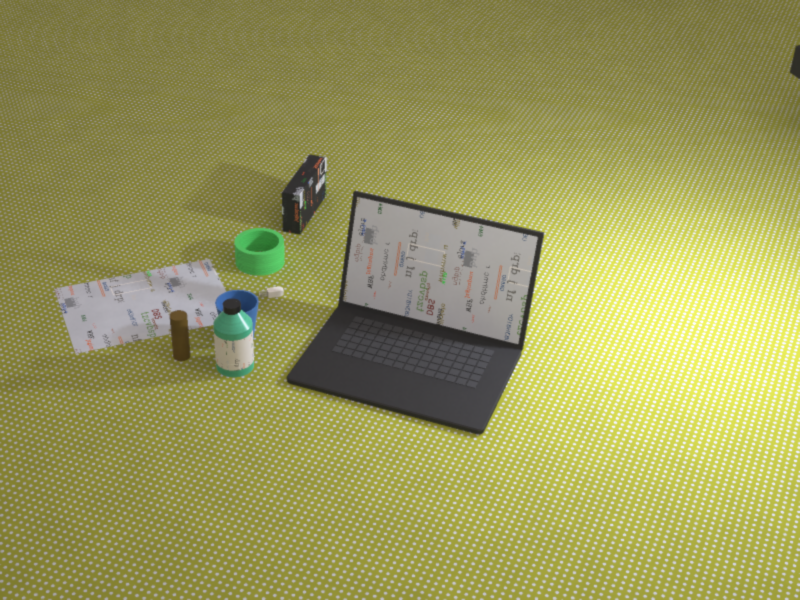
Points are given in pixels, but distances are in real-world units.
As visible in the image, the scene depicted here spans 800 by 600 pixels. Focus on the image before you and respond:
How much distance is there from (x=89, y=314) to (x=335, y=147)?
778 millimetres

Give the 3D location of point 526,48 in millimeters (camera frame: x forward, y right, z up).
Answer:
(3283, 332, 660)

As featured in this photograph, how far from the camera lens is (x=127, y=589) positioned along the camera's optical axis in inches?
68.72

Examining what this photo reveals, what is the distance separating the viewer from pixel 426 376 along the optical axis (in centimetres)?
213.4

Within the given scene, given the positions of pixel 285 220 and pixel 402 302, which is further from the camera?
pixel 285 220

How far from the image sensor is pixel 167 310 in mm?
2285

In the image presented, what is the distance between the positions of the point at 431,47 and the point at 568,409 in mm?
1461

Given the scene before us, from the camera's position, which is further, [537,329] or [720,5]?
[720,5]

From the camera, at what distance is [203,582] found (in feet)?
5.775

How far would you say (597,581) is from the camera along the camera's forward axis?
70.29 inches

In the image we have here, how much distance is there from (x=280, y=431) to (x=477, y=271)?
1.489ft

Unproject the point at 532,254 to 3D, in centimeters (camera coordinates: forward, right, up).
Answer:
(215.3, 22.8, 7.8)

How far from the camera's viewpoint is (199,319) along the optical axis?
2265 millimetres

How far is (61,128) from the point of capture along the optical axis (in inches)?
111.87

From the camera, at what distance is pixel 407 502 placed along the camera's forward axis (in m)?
1.902

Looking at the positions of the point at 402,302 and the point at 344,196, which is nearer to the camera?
the point at 402,302

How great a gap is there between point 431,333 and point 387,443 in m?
0.292

